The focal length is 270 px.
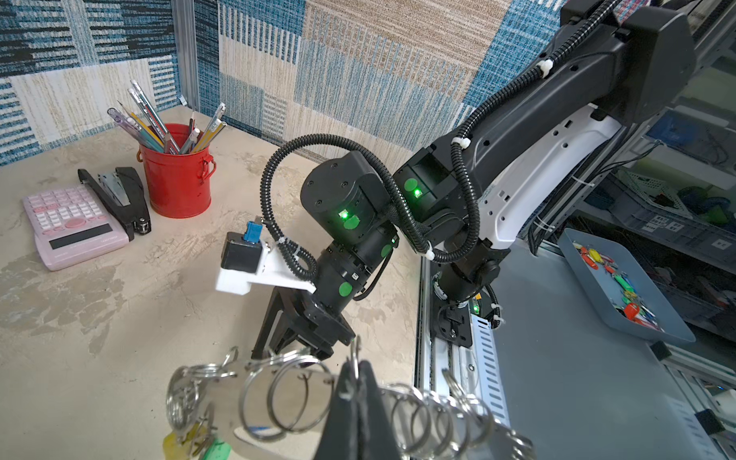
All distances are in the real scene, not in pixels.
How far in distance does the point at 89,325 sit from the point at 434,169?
0.42 metres

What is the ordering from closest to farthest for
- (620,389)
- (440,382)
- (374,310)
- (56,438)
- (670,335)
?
(56,438) → (440,382) → (374,310) → (620,389) → (670,335)

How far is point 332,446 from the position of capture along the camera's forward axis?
63 mm

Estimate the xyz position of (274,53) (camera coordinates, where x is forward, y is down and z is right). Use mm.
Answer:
(639, -408, -231)

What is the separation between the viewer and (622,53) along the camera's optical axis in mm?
258

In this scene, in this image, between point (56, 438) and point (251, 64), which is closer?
point (56, 438)

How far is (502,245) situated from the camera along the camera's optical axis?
1.333 feet

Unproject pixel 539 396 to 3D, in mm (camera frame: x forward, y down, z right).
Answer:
(441, 238, 262)

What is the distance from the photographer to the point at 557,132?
33.6 centimetres

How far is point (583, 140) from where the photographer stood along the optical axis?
322mm

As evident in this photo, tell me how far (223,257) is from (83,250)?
0.27m

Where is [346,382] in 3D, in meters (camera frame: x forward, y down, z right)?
(0.083, 0.043, -0.007)

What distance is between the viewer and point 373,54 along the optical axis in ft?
1.96

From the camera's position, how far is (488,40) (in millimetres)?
549

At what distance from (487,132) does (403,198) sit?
0.342 ft

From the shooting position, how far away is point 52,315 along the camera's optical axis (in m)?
0.29

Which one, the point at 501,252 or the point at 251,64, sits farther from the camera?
the point at 251,64

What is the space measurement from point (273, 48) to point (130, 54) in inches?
12.03

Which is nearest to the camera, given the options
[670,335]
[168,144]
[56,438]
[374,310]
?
[56,438]

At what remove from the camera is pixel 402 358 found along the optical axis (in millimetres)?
407

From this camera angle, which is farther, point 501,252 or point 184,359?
point 501,252

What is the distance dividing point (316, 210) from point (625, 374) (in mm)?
656

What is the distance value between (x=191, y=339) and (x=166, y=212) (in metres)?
0.22
